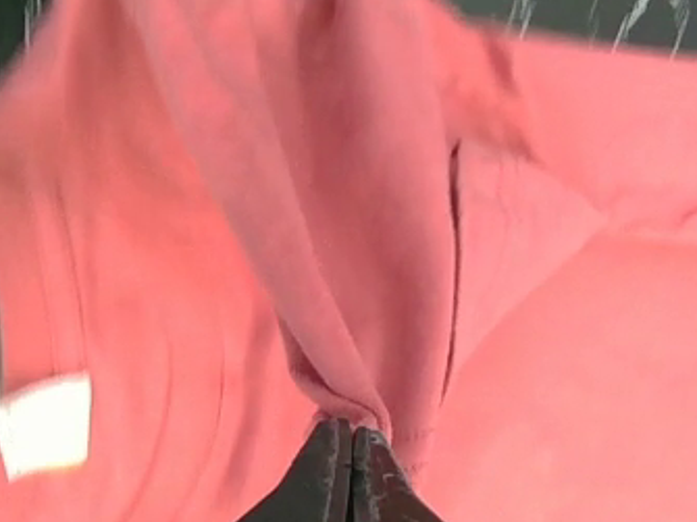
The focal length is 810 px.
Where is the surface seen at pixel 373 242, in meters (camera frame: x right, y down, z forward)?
(0.009, -0.006, 0.289)

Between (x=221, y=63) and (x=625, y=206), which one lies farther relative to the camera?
(x=625, y=206)

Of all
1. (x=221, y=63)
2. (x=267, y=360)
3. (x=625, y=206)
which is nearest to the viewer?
(x=221, y=63)

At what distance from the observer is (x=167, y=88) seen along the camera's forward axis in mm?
281

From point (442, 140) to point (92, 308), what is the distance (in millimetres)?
141

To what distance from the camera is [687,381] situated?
0.372 meters

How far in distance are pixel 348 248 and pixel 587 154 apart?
0.120 m

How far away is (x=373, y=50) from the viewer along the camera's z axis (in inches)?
11.78

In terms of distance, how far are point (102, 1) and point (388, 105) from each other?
10.3 cm

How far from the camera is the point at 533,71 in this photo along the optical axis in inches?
13.39

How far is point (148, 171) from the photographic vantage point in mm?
296

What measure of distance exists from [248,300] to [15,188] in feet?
0.295

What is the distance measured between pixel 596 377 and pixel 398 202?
5.35 inches

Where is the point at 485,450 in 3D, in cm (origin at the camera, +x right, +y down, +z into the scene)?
(5.9, 8.1, 34.3)

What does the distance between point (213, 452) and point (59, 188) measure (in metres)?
0.111

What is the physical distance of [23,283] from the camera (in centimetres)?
28.7

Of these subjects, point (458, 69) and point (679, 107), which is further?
point (679, 107)

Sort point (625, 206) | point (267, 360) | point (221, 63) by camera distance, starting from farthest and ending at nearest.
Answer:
point (625, 206), point (267, 360), point (221, 63)

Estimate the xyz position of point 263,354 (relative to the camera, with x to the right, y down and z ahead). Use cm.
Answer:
(-3.3, 3.6, 31.2)

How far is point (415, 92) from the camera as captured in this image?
0.987 feet

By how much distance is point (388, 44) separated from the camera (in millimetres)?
302

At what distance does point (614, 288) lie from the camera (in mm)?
359

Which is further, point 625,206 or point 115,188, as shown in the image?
point 625,206
